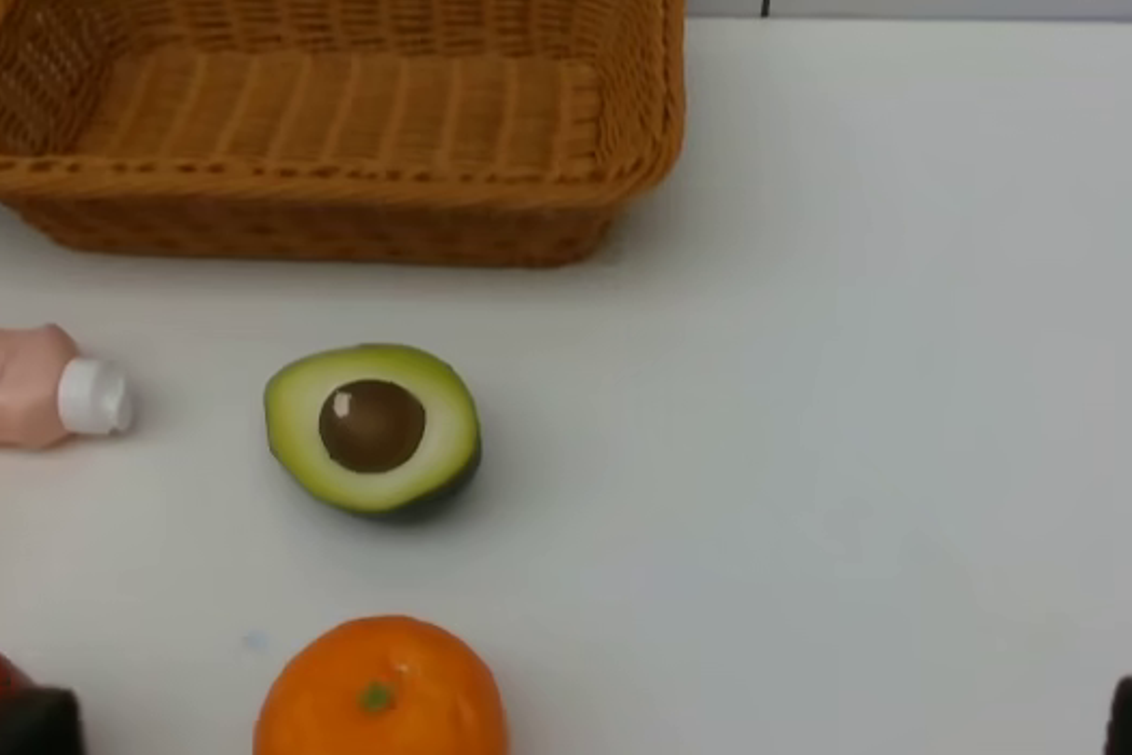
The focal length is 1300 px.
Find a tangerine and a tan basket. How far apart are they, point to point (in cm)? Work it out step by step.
Tangerine: pixel (382, 743), depth ≈ 34.7 cm
Tan basket: pixel (171, 85), depth ≈ 61.3 cm
Offset across the image ≈ 27.7 cm
Depth offset = 61.3 - 34.7 = 26.6 cm
Straight-line distance = sqrt(offset across the image^2 + depth offset^2) = sqrt(27.7^2 + 26.6^2) = 38.4 cm
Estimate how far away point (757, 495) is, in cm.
46.1
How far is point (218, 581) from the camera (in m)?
0.45
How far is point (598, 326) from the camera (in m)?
0.52
